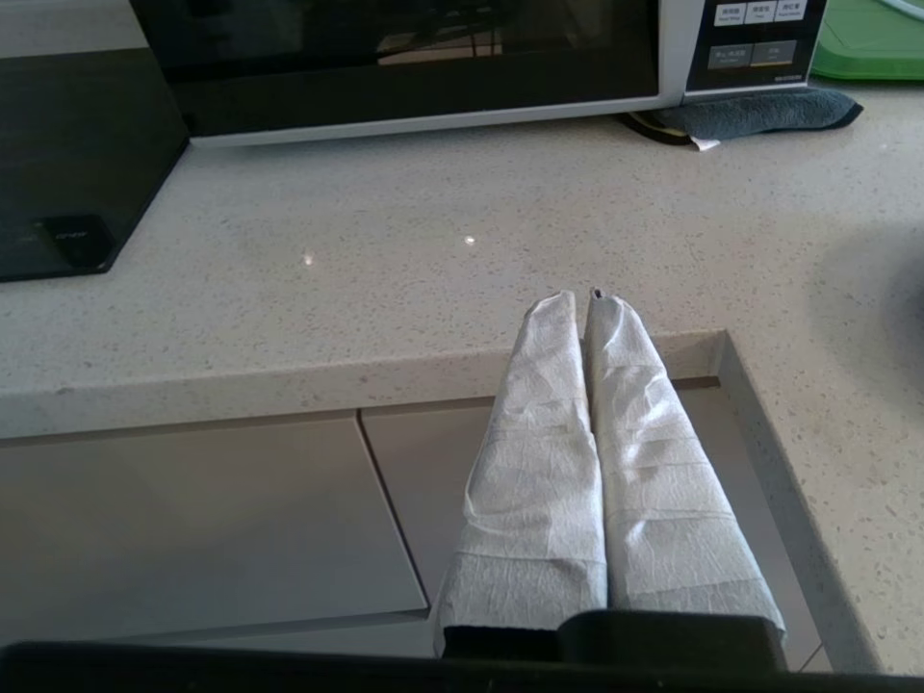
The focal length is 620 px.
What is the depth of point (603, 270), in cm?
38.8
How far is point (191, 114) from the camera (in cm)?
45.9
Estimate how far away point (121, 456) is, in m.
0.37
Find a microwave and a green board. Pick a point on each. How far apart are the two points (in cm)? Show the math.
Microwave: pixel (290, 70), depth ≈ 44.5 cm
Green board: pixel (881, 44), depth ≈ 56.2 cm
Gap across the image ≈ 50.4 cm
Depth gap = 56.2 - 44.5 = 11.7 cm
Total distance = sqrt(gap across the image^2 + depth gap^2) = sqrt(50.4^2 + 11.7^2) = 51.7 cm
